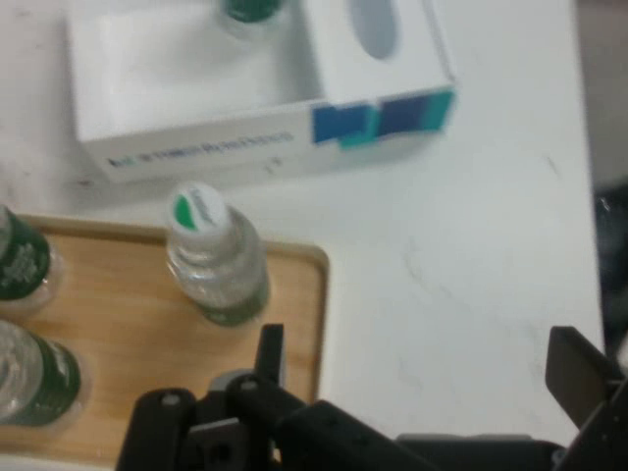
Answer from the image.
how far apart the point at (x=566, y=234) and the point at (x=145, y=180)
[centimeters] Approximately 36.1 centimeters.
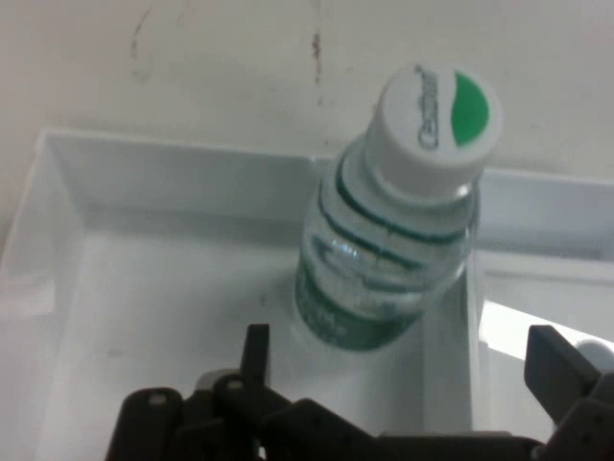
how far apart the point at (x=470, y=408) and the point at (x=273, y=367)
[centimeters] Approximately 10.0 centimeters.
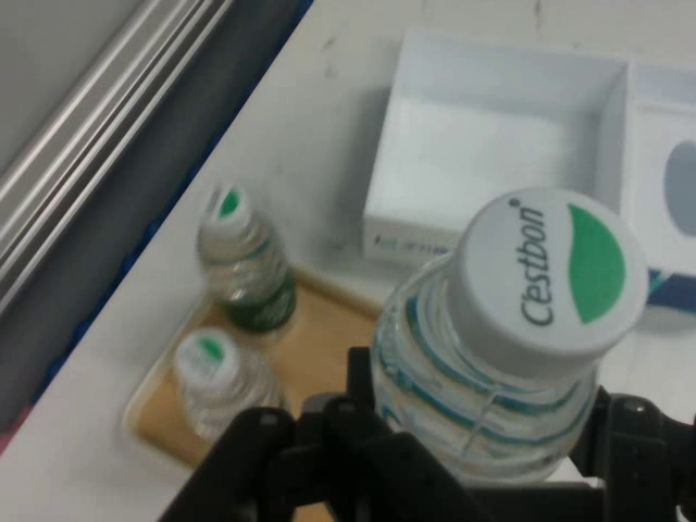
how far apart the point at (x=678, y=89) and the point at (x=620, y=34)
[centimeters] Approximately 12.5 centimeters.
